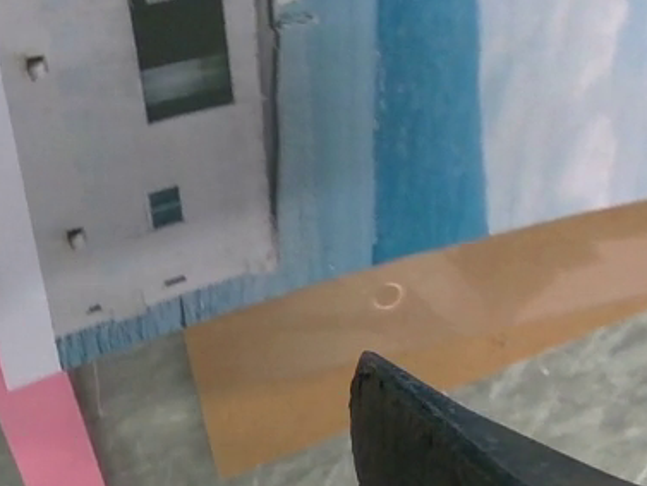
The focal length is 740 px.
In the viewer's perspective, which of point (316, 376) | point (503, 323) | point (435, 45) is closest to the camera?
point (435, 45)

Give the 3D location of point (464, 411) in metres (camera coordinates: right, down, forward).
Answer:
(0.020, 0.025, 0.113)

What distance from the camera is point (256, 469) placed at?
24.3 centimetres

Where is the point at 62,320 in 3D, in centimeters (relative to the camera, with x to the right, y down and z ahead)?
(-6.2, 1.8, 16.9)

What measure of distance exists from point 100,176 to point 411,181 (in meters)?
0.09

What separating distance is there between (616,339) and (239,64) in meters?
0.19

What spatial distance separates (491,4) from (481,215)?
6.1cm

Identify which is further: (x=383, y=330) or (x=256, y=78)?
(x=383, y=330)

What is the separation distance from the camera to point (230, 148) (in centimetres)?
18.7

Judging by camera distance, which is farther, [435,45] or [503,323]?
[503,323]

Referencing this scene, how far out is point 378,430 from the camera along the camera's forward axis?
13.1 cm

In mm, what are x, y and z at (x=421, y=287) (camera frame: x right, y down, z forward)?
(28, 14, 236)

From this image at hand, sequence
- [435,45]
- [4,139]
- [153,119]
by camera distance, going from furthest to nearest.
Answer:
1. [435,45]
2. [153,119]
3. [4,139]

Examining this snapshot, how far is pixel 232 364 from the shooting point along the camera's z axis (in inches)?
8.46

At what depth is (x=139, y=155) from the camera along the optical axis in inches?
6.83

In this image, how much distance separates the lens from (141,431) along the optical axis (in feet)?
0.70

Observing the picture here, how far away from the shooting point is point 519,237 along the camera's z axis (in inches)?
9.70

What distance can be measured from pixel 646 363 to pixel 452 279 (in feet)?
0.38

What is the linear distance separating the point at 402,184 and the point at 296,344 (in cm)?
5.5

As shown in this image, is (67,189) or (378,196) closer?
(67,189)

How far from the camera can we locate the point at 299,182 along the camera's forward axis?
0.20m

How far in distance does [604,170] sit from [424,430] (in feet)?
0.55

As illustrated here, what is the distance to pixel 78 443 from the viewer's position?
183 millimetres
